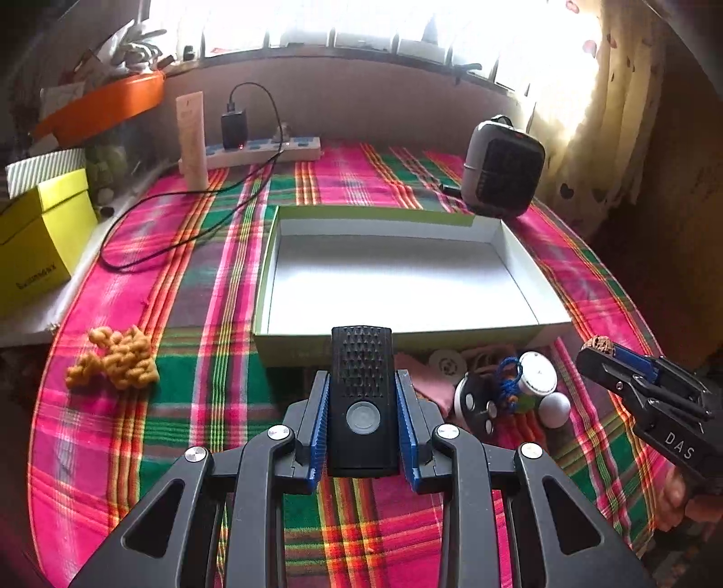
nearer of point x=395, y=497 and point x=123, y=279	point x=395, y=497
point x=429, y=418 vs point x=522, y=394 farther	point x=522, y=394
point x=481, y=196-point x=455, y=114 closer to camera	point x=481, y=196
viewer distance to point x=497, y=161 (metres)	0.301
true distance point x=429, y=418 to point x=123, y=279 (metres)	0.295
